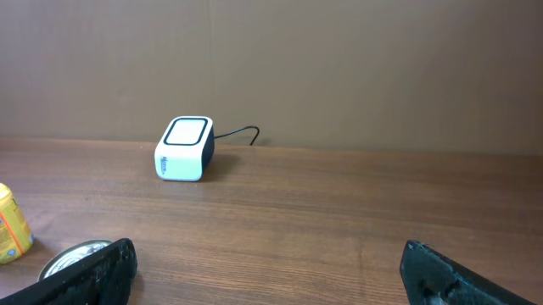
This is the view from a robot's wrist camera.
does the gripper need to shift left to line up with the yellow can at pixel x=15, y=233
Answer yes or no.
yes
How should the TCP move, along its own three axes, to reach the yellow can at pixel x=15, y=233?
left: 31.5 centimeters, down: 16.2 centimeters, forward: 19.1 centimeters
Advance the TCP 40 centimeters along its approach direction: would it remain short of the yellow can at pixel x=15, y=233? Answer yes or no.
no
